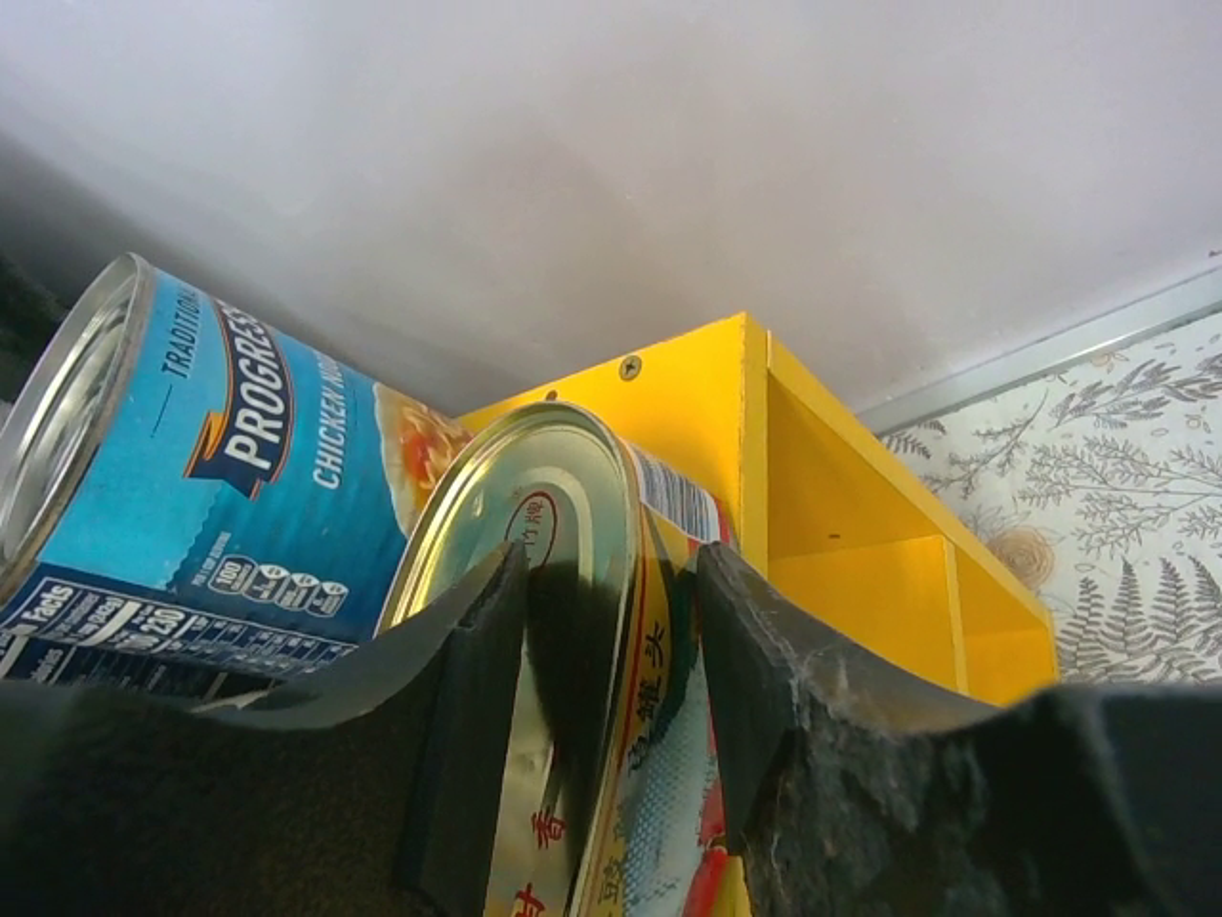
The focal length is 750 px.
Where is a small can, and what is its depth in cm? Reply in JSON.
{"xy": [214, 488], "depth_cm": 14.4}
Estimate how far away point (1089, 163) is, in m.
0.386
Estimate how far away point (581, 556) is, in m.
0.141
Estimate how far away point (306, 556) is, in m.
0.159
